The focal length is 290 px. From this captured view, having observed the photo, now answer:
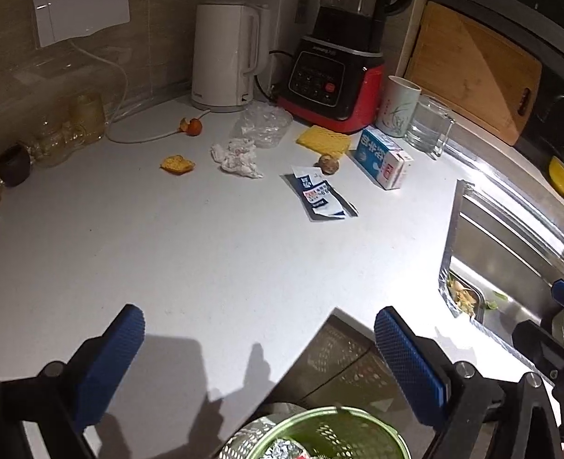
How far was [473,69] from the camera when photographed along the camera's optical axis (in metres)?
0.579

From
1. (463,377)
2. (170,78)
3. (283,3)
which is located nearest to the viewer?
(463,377)

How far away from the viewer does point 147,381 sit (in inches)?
8.42

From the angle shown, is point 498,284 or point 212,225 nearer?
point 212,225

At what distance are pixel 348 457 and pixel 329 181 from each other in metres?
0.545

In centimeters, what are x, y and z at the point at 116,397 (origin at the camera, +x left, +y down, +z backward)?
(14.8, 15.4, -19.4)

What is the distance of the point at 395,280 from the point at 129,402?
0.331 meters

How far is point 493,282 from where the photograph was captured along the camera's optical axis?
0.621 meters

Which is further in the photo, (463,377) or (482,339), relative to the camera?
(482,339)

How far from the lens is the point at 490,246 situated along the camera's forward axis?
591 millimetres

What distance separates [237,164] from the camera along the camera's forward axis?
1.402ft

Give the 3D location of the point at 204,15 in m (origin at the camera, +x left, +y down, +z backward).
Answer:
(0.147, -0.437, -0.445)

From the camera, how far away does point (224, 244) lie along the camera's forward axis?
34.1 centimetres

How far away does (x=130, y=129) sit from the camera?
1.656 feet

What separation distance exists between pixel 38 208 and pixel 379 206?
0.550 metres

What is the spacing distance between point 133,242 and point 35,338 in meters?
0.174

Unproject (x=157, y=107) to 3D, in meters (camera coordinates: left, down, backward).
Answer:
(0.291, -0.293, -0.587)

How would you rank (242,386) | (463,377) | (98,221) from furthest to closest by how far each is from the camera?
(98,221), (242,386), (463,377)

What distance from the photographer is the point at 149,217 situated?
0.351 m

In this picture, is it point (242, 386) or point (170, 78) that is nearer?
point (242, 386)

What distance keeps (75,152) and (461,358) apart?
712 millimetres

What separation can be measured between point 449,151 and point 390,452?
0.697m

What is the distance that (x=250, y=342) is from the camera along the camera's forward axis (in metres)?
0.262
